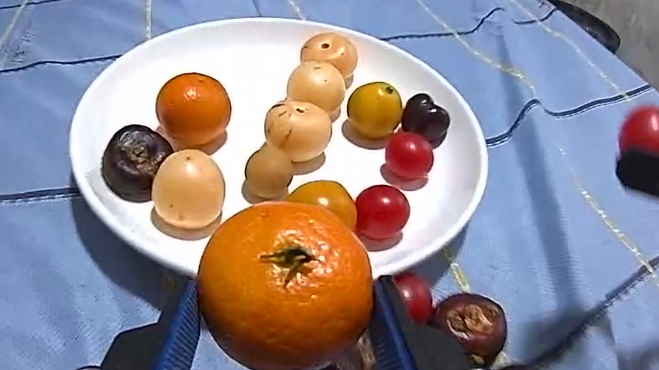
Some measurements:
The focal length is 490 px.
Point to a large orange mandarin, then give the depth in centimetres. <287, 288>, 10.3 cm
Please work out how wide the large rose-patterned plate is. I can't answer that: there isn't a large rose-patterned plate in the photo.
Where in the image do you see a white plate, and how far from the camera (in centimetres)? <116, 100>, 31.1 cm
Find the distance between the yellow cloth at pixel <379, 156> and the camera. I can't find the yellow cloth in this picture.
